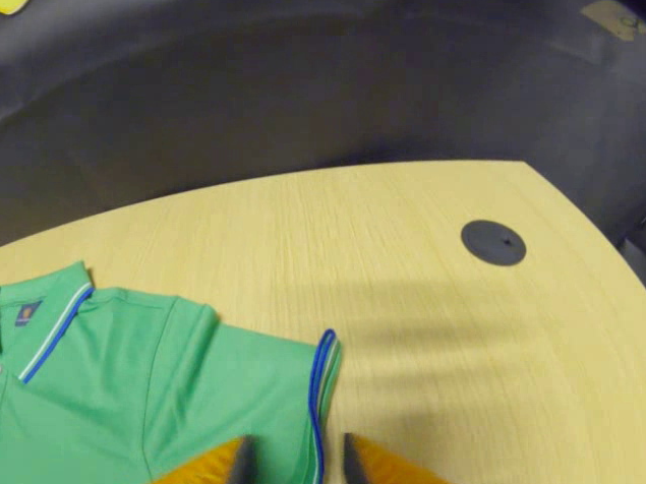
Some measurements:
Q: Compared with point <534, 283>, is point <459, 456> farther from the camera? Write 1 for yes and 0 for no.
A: 0
